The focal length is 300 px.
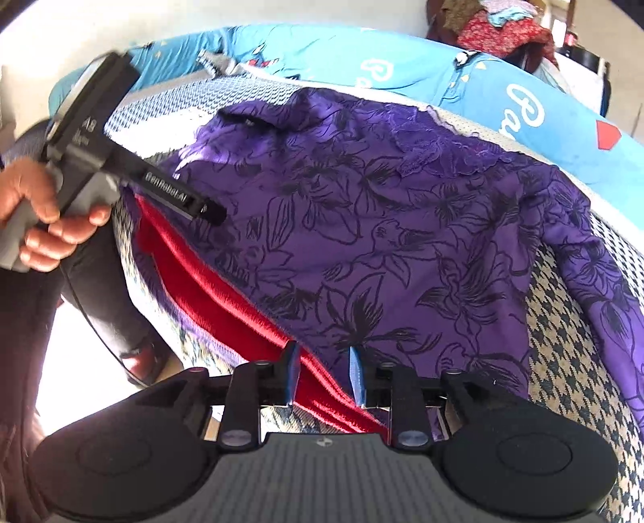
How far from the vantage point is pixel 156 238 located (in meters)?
0.258

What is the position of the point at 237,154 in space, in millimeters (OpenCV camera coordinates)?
(-114, -164, 361)

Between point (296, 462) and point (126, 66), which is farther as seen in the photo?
point (126, 66)

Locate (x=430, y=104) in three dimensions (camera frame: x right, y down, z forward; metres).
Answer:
(0.214, -0.351, 0.501)

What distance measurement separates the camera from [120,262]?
1.300 feet

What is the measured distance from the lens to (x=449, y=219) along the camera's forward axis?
0.939ft

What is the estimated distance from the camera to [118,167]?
168mm

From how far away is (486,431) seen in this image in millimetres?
53

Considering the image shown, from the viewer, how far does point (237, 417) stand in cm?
6.3

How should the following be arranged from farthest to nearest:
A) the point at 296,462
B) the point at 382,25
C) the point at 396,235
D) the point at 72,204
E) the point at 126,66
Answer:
1. the point at 382,25
2. the point at 396,235
3. the point at 72,204
4. the point at 126,66
5. the point at 296,462

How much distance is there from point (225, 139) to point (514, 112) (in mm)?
502

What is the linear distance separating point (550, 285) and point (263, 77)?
813 millimetres

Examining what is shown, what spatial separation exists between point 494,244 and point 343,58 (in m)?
0.592

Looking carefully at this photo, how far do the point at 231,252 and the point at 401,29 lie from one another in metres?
1.638

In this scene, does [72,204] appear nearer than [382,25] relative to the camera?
Yes

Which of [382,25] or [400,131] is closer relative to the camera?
[400,131]

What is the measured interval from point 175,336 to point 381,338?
190 millimetres

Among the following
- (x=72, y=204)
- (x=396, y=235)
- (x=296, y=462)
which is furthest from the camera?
(x=396, y=235)

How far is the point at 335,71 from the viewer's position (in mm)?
578

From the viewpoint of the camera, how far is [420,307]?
21.8 centimetres

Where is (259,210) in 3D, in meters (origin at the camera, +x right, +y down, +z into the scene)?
(-0.062, -0.066, 0.279)

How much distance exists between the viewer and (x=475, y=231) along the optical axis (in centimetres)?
24.8

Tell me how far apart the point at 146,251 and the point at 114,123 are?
0.502 m
